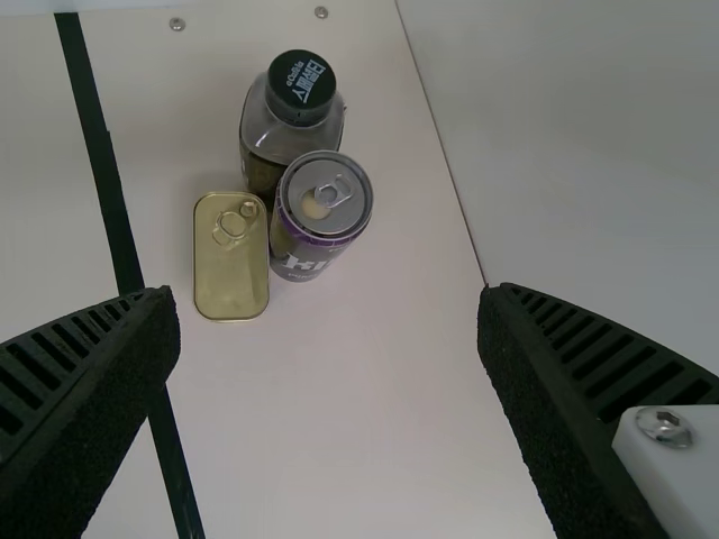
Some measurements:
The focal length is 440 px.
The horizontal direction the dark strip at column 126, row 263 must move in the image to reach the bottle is right.
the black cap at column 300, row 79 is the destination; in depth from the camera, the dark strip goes closer
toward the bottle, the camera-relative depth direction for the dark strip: closer
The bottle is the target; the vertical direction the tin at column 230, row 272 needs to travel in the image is up.
